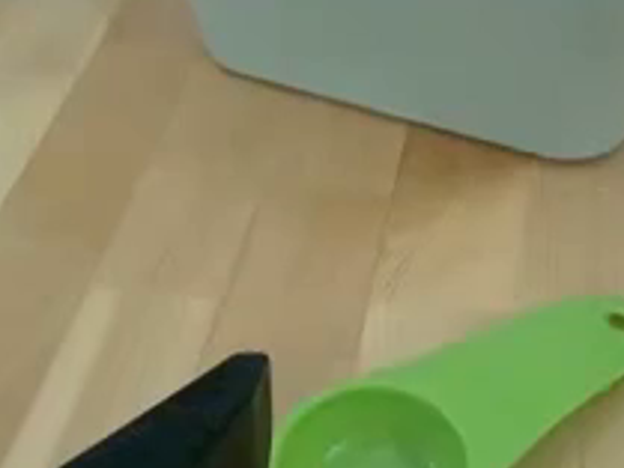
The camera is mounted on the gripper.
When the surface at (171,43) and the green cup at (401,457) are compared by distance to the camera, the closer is the green cup at (401,457).
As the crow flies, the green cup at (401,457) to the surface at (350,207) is eleven centimetres.
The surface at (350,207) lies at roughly thirty-four centimetres from the camera.
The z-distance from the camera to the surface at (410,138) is thirty-six centimetres.
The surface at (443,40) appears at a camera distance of thirty-two centimetres.
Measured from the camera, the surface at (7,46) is forty-three centimetres away.
